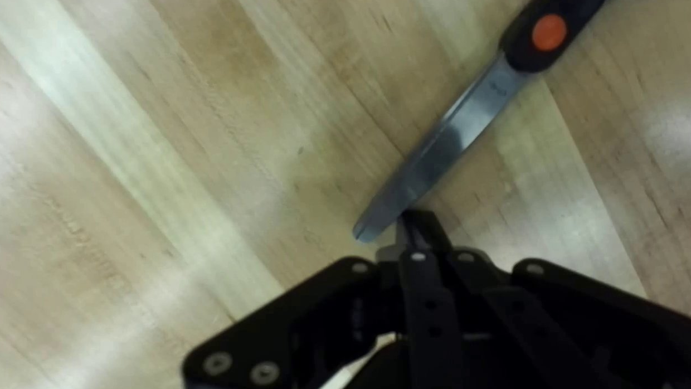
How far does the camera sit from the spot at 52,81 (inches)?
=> Approximately 6.0 inches.
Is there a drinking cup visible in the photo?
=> No, there is not.
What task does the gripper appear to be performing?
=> The gripper appears to be reaching for or handling a bladed metal tool on a surface.
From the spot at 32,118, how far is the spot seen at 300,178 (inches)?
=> Approximately 4.1 inches.
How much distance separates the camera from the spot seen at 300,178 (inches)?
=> Approximately 6.4 inches.
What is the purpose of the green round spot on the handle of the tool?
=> The round spot on the handle is orange, not green.
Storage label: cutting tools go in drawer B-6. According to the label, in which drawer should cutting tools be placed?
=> Drawer B-6.
